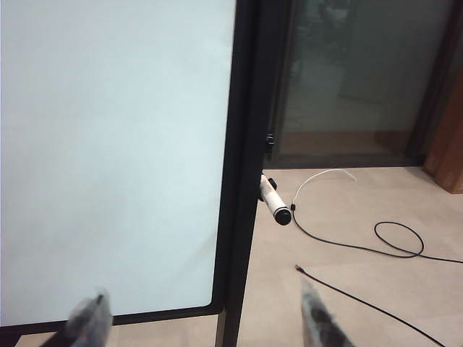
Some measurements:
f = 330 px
Along the gripper's pointing direction, how far is the fingertip plane from the whiteboard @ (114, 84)? Reply in plain English.

Still 19.5 centimeters.

What two moves in the plane normal to the approach direction would put the TCP in line with the whiteboard? Reply in plain English.

Just 9.1 centimeters left and 0.4 centimeters up.

